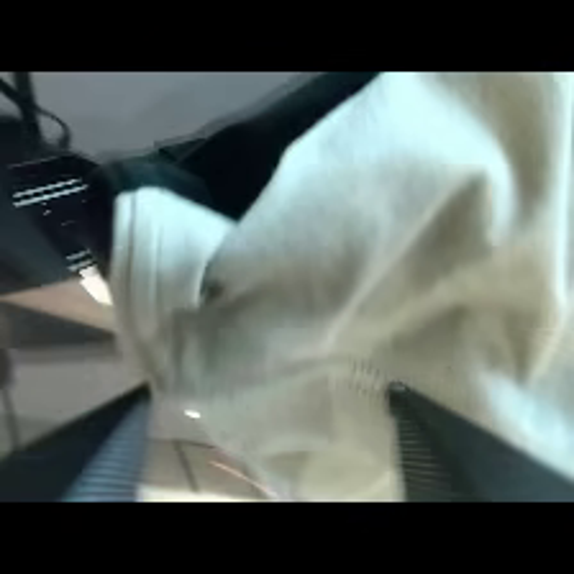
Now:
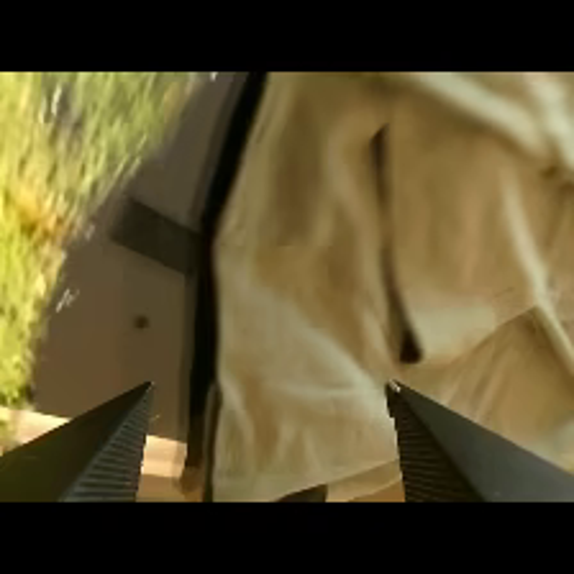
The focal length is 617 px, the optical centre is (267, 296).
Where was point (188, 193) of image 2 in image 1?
out of view
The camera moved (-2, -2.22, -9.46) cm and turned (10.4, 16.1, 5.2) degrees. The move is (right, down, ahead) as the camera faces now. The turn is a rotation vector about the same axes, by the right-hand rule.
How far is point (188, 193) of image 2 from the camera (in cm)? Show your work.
In image 1: out of view, so can't triangulate
Depth by eye ≈ 24.2 cm
